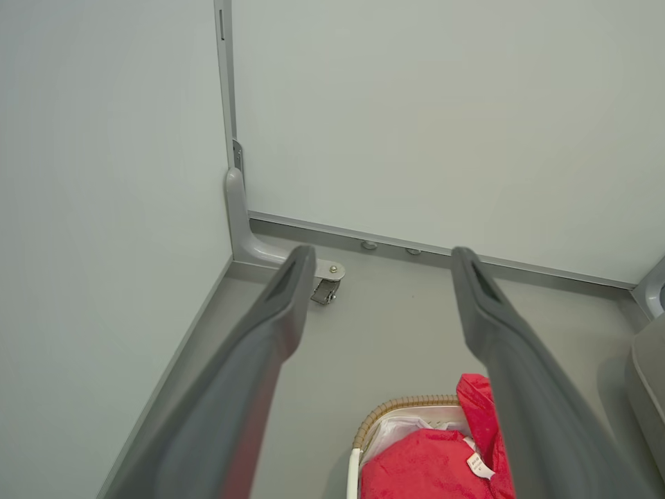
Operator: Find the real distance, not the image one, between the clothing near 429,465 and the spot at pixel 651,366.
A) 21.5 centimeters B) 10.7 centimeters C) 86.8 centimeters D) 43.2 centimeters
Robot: D) 43.2 centimeters
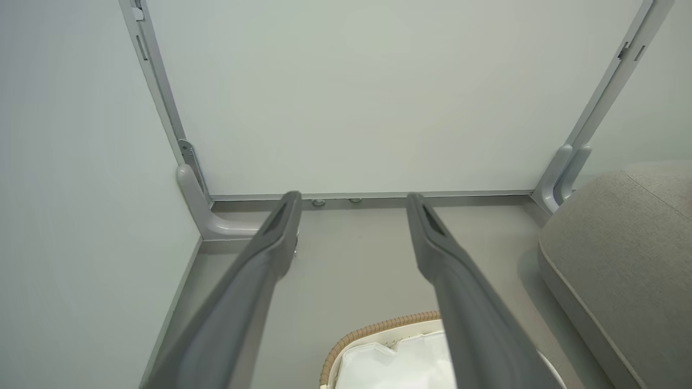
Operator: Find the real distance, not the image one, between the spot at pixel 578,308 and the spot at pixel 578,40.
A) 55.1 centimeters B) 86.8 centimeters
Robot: A) 55.1 centimeters
